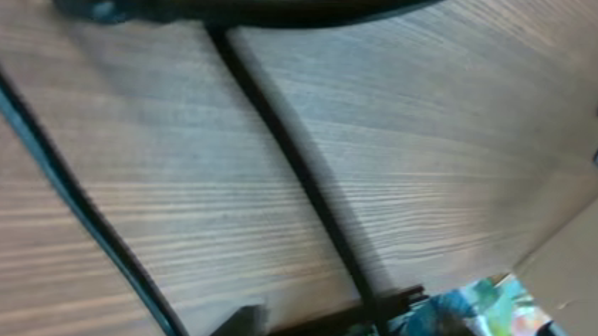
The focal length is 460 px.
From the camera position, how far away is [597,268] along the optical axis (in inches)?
30.42

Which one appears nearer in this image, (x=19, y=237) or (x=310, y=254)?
(x=19, y=237)

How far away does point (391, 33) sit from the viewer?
212 millimetres

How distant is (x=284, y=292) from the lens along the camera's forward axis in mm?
394

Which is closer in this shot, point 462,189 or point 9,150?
point 9,150

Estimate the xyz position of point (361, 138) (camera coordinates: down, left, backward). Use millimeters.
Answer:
(-17, -37, -268)

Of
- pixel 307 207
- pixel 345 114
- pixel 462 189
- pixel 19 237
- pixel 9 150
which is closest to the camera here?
pixel 9 150

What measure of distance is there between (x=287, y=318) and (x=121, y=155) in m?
0.30

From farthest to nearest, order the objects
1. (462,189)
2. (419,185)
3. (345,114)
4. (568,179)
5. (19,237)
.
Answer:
(568,179), (462,189), (419,185), (345,114), (19,237)

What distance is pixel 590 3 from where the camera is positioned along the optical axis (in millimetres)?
270

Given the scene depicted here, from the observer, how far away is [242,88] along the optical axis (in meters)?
0.20

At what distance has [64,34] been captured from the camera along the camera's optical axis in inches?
5.86

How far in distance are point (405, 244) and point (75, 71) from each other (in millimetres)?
358

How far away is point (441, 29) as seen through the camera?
22.5 centimetres

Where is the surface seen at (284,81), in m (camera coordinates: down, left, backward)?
(-0.038, 0.006, -0.205)

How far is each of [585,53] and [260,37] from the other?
0.27 m

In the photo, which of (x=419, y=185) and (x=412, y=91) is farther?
(x=419, y=185)

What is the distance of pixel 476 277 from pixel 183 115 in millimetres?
704

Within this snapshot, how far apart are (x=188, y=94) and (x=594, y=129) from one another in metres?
0.46

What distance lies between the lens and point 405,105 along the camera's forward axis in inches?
10.34

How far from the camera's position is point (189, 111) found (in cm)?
19.4

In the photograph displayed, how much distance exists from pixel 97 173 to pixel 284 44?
3.65 inches

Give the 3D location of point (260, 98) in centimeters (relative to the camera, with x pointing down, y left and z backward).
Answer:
(-3.1, 1.6, -20.7)
